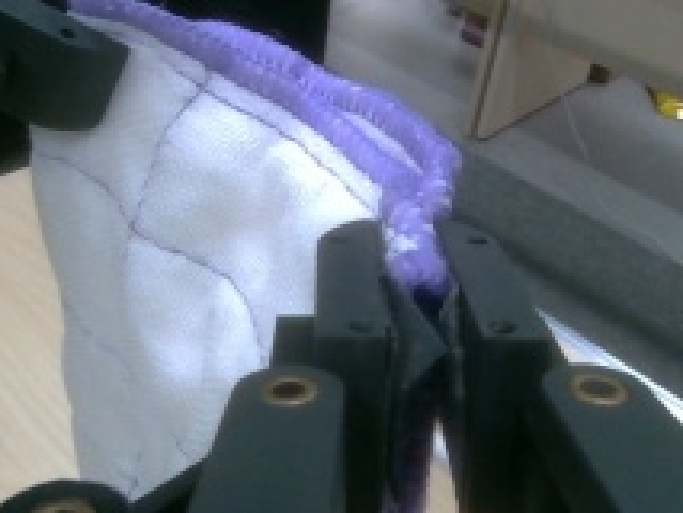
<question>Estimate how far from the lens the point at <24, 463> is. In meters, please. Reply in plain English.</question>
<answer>Maybe 0.399 meters.</answer>
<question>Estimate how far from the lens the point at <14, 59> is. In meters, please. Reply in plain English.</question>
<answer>Maybe 0.118 meters.</answer>
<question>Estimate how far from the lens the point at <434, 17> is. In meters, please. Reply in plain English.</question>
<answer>Maybe 2.467 meters.</answer>
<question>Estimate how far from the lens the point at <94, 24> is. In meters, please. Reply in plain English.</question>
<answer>Maybe 0.130 meters.</answer>
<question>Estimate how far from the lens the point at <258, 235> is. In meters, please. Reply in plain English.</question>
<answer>Maybe 0.121 meters.</answer>
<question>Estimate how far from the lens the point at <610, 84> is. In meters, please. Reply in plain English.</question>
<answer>Maybe 2.186 meters.</answer>
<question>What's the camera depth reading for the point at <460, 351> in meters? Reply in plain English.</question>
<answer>0.083 meters or so.</answer>
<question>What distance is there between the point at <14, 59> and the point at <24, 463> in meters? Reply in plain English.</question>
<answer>The distance is about 0.343 meters.</answer>
